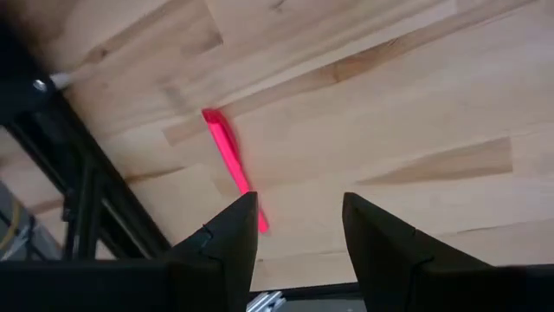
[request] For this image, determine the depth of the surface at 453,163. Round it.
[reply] 22 cm.
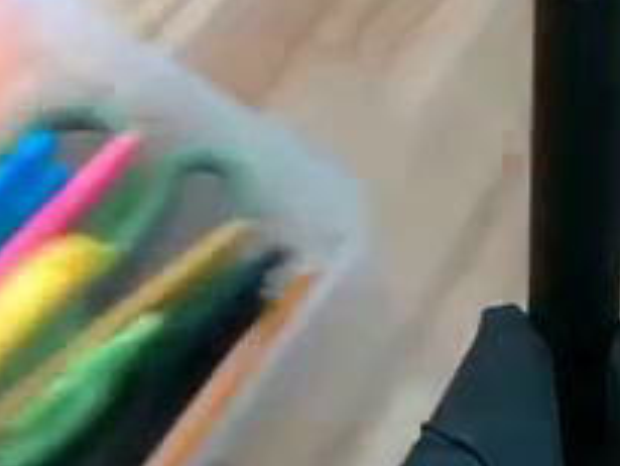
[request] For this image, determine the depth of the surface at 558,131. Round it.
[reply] 9 cm.
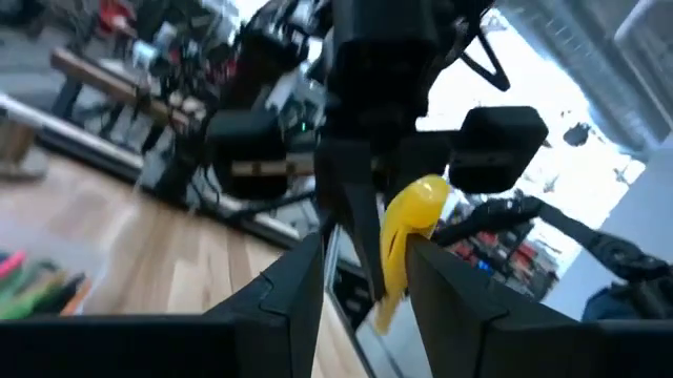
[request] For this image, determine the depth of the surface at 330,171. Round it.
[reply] 18 cm.
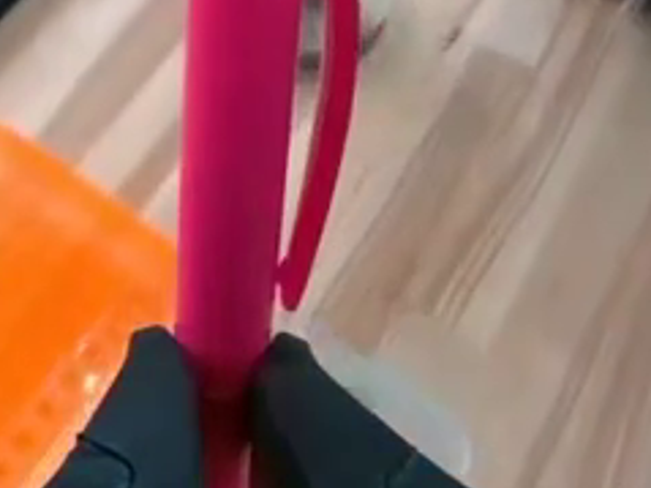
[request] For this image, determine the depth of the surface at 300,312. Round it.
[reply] 43 cm.
